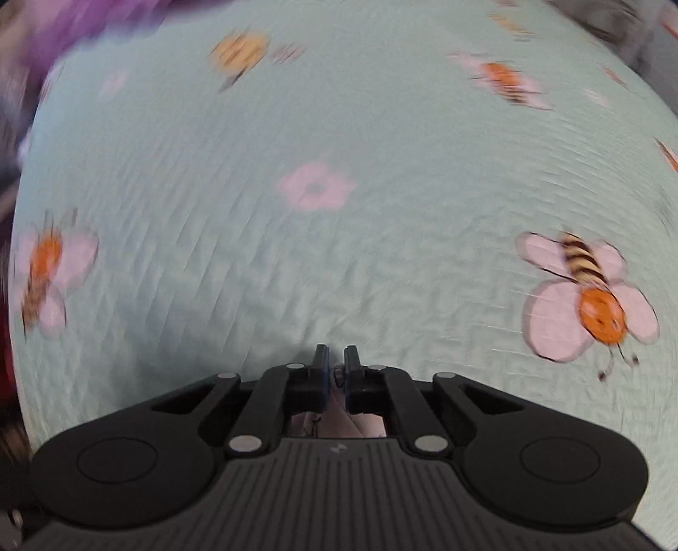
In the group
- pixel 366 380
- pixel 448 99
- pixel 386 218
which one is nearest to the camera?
pixel 366 380

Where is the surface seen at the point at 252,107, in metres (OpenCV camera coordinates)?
(-0.085, -0.164, 0.264)

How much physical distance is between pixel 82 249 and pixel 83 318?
0.203 ft

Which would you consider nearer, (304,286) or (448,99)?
(304,286)

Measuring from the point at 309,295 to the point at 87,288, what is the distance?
0.585ft

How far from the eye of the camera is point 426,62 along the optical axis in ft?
1.036

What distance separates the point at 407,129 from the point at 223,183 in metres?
0.167

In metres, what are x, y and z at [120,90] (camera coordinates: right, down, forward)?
(-0.283, -0.240, 0.277)

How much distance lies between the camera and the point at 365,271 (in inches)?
8.05

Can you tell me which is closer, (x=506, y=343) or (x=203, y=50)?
(x=506, y=343)

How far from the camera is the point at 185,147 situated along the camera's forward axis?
0.242 meters

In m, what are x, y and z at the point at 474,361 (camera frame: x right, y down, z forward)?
(0.085, 0.053, 0.184)

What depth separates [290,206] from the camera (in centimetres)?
22.1

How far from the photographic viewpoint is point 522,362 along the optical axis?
184 millimetres

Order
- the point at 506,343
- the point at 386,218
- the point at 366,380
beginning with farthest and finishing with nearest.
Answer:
the point at 386,218, the point at 506,343, the point at 366,380

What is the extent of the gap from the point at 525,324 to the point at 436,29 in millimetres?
461

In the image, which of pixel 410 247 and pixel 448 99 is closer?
pixel 410 247

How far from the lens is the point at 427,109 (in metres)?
0.275

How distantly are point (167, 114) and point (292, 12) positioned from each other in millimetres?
287

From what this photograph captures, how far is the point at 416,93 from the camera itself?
0.935 feet

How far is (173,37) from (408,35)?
35.3cm

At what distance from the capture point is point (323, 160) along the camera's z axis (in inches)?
9.42

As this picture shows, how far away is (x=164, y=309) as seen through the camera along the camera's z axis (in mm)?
187
